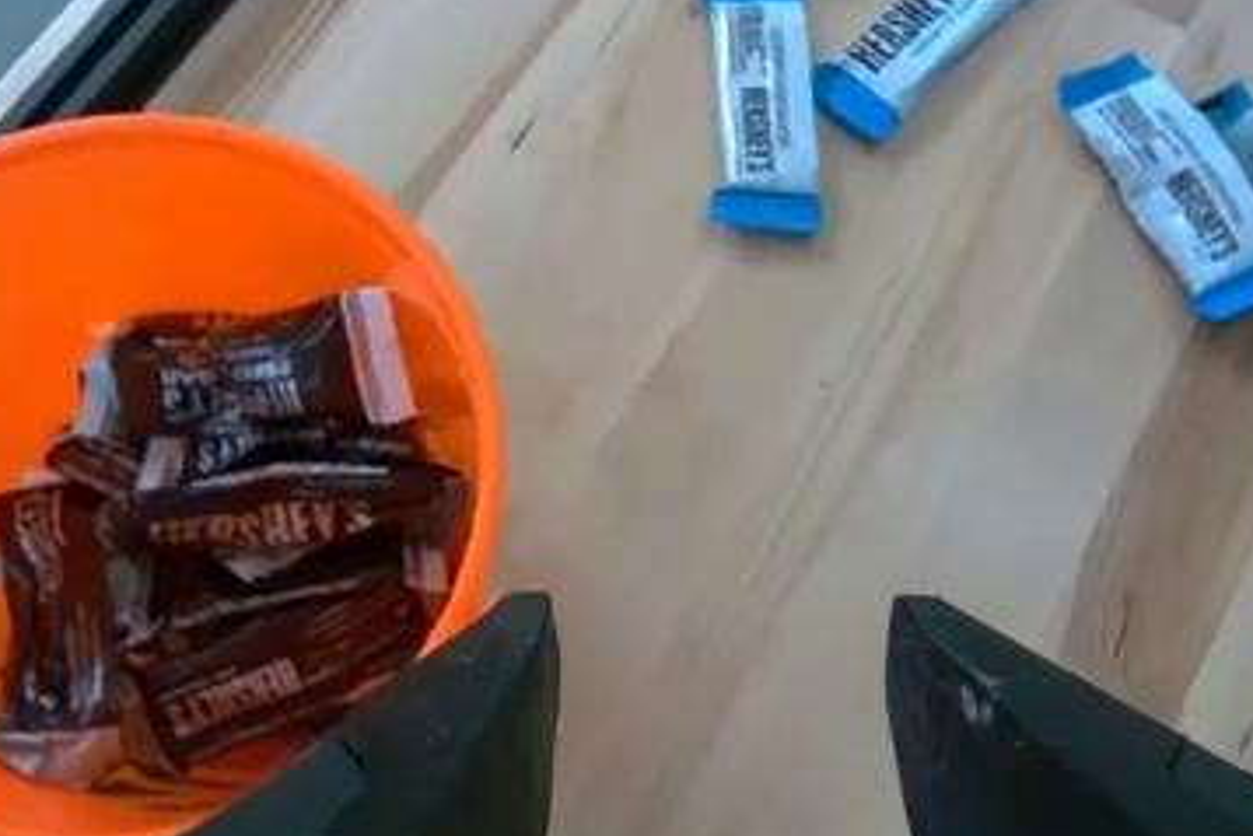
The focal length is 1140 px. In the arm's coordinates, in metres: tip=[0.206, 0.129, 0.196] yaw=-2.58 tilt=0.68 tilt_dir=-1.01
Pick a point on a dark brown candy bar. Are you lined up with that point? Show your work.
Dark brown candy bar: at (309, 362)
Where the gripper would land if lowered vertically: (673, 780)
Error right in the picture ~ -0.082 m
Error up in the picture ~ 0.085 m
Picture right, in the arm's axes = (cos(yaw), sin(yaw)) = (cos(-2.58), sin(-2.58)) = (-0.846, -0.533)
Picture up, in the arm's axes = (-sin(yaw), cos(yaw)) = (0.533, -0.846)
Move = error right * picture right + error up * picture up = -0.082 * (-0.846, -0.533) + 0.085 * (0.533, -0.846) = (0.115, -0.028) m
New position = tip + move = (0.206, 0.129) + (0.115, -0.028) = (0.321, 0.101) m
Length of the move = sqrt(0.115**2 + (-0.028)**2) = 0.118 m
Lined up (within 0.02 m)? 0.118 >= 0.02, so no
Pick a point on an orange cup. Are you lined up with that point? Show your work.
Orange cup: at (89, 222)
Where the gripper would land if lowered vertically: (673, 780)
Error right in the picture ~ -0.130 m
Error up in the picture ~ 0.113 m
Picture right, in the arm's axes = (cos(yaw), sin(yaw)) = (cos(-2.58), sin(-2.58)) = (-0.846, -0.533)
Picture up, in the arm's axes = (-sin(yaw), cos(yaw)) = (0.533, -0.846)
Move = error right * picture right + error up * picture up = -0.130 * (-0.846, -0.533) + 0.113 * (0.533, -0.846) = (0.170, -0.026) m
New position = tip + move = (0.206, 0.129) + (0.170, -0.026) = (0.376, 0.103) m
Length of the move = sqrt(0.170**2 + (-0.026)**2) = 0.172 m
Lined up (within 0.02 m)? 0.172 >= 0.02, so no
